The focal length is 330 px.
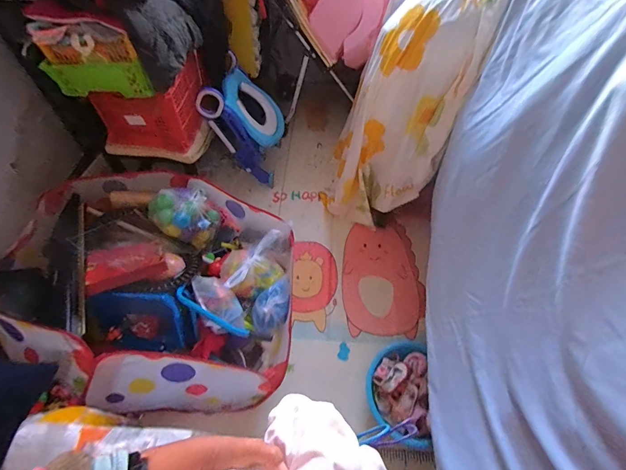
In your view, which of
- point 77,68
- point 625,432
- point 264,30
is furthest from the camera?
point 264,30

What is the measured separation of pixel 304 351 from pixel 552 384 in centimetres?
98.3

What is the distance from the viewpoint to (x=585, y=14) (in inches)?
32.03

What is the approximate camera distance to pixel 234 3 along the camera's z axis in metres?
1.499

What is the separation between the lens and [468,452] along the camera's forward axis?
92.6 cm

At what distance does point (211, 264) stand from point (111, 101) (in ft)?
2.540

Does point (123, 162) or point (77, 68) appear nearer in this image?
point (77, 68)

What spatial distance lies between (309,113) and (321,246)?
906mm

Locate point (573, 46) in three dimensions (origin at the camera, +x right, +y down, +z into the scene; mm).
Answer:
(644, -469, 828)

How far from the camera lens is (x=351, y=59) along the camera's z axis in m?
1.830

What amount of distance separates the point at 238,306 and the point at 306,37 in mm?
1408

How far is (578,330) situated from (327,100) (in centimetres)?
182.6

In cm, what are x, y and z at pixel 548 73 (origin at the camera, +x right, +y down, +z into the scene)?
(61.9, -42.6, 87.8)

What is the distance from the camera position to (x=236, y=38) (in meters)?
1.624

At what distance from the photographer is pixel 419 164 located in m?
1.460

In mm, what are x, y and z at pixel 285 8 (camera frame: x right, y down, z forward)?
(-142, -1142, 1659)

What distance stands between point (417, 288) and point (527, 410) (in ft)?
2.961

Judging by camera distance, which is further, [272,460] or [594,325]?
[594,325]

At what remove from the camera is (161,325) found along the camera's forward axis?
142.4 centimetres

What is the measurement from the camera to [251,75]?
73.58 inches

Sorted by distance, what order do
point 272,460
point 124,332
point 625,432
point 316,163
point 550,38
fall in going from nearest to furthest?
point 272,460
point 625,432
point 550,38
point 124,332
point 316,163

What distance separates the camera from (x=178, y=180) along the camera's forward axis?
1.586 meters

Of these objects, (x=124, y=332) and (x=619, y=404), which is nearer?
(x=619, y=404)
